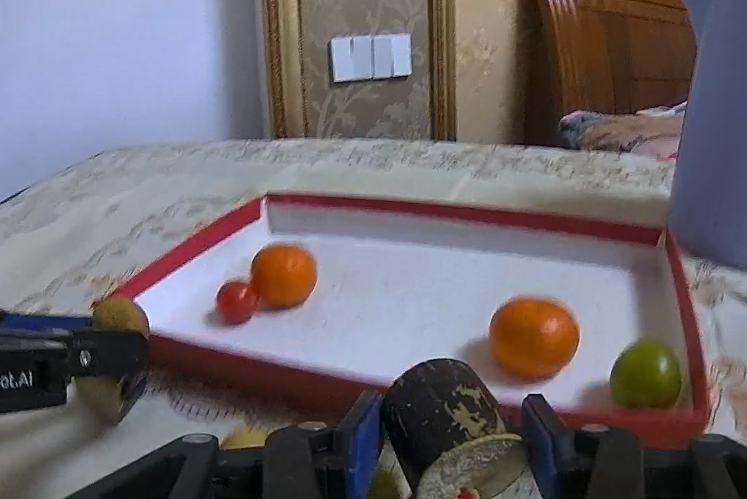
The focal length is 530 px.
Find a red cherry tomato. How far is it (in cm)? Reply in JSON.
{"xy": [237, 301], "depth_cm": 29.8}
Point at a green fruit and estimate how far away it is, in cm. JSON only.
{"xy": [645, 377], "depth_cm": 22.0}
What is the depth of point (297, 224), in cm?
41.6
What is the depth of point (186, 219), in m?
0.473
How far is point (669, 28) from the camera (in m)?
1.352
